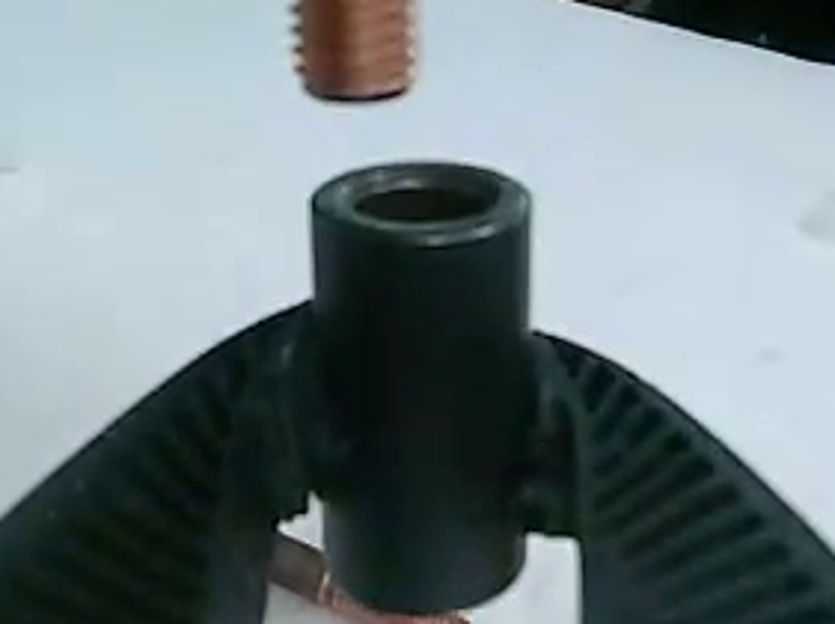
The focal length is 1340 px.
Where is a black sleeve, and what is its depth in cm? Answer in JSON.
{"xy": [420, 372], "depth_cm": 11.8}
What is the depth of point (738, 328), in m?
0.329
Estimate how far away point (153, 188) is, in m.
0.378
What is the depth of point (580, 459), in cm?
11.0
